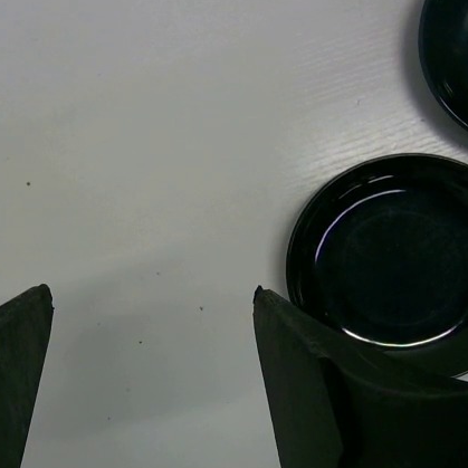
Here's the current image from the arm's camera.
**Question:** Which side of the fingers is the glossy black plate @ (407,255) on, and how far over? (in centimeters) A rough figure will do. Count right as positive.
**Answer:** 17

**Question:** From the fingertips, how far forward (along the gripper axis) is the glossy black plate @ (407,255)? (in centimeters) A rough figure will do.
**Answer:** 10

